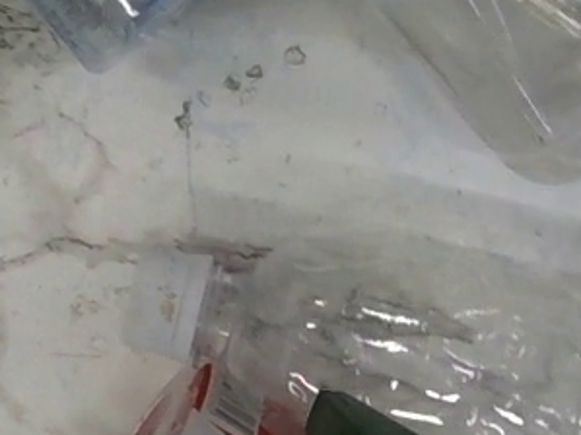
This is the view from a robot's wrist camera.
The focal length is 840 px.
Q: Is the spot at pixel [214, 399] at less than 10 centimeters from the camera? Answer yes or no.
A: No.
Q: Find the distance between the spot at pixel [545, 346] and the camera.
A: 27.4 centimeters.
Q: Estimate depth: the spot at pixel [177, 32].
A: 25.0 centimeters.
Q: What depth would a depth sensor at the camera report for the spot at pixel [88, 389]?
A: 28.6 centimeters.
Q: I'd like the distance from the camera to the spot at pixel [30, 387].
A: 28.8 centimeters.
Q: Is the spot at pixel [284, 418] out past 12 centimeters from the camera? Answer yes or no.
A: Yes.
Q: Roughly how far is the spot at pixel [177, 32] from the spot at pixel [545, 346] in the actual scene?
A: 14.5 centimeters.
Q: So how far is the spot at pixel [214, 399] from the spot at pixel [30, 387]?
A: 8.4 centimeters.
